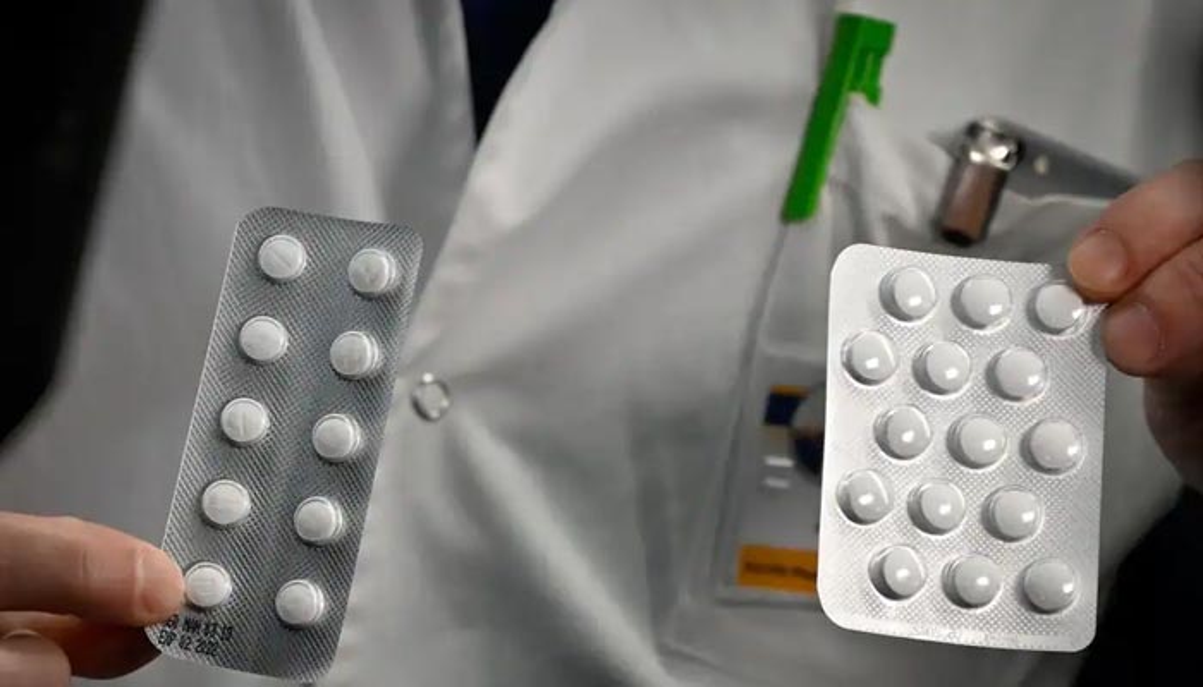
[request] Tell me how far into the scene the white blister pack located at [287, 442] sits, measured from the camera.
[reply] Approx. 376 mm
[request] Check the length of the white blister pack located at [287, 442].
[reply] Approx. 96 mm
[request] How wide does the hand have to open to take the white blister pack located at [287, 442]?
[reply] Approx. 39 mm
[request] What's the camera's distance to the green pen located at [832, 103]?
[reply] Approx. 431 mm
